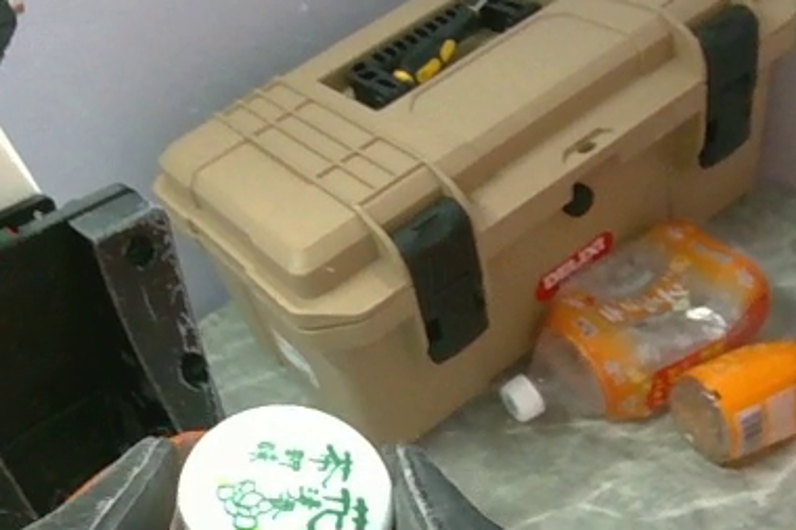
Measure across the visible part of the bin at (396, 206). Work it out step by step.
Physical size ≈ 24.3 cm
Edge pixels: (412, 0), (593, 256)
Size in the image = √((593 - 412)² + (256 - 0)²) = 314 px
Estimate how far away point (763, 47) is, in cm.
62.7
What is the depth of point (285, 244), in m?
0.549
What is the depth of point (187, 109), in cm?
78.5
